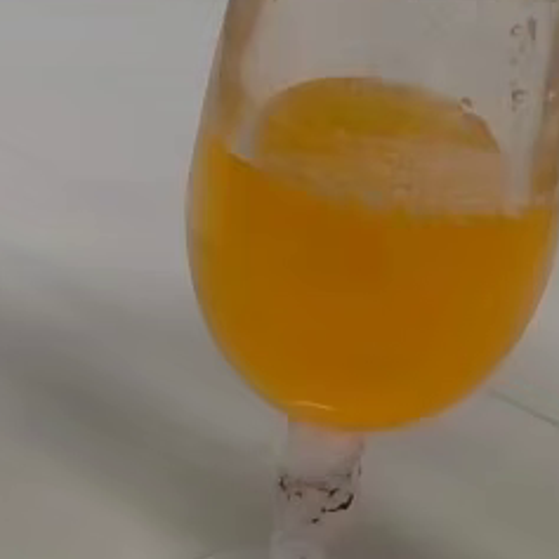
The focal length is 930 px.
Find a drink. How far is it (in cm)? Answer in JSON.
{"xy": [369, 274], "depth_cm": 15.4}
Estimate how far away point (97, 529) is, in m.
0.27
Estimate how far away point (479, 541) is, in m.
0.28
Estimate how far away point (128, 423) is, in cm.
30.6
